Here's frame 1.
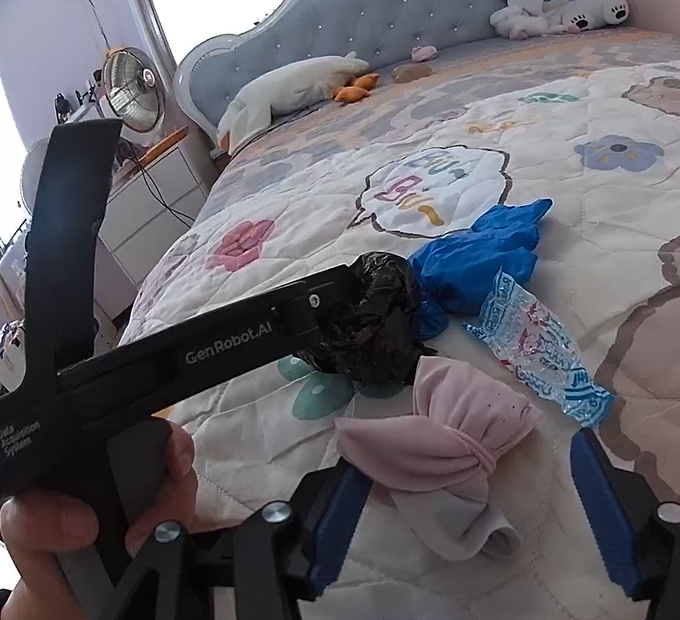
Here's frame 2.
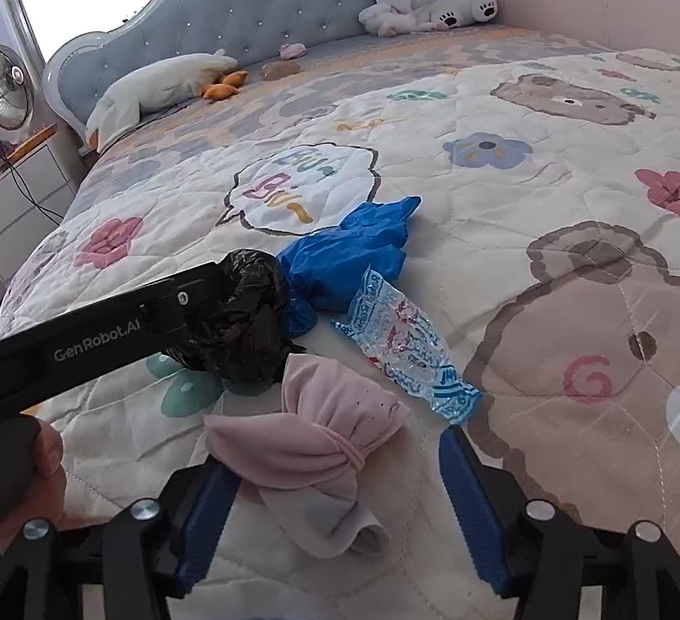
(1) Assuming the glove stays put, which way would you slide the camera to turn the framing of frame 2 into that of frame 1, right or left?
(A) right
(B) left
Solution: (B) left
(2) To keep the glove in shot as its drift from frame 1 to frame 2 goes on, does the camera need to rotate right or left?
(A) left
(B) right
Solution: (A) left
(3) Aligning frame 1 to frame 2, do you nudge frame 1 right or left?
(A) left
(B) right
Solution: (A) left
